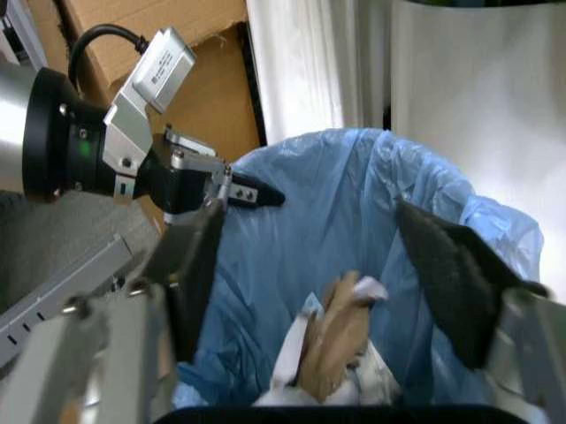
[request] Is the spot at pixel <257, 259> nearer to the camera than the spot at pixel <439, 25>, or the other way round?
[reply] spot at pixel <257, 259>
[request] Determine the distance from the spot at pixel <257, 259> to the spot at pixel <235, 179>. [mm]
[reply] 71
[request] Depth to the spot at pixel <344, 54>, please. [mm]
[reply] 598
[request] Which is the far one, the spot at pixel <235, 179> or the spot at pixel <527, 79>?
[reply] spot at pixel <527, 79>
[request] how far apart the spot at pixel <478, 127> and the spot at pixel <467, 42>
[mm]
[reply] 82
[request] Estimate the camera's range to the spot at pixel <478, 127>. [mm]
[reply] 363
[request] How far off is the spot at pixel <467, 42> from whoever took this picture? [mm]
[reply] 333
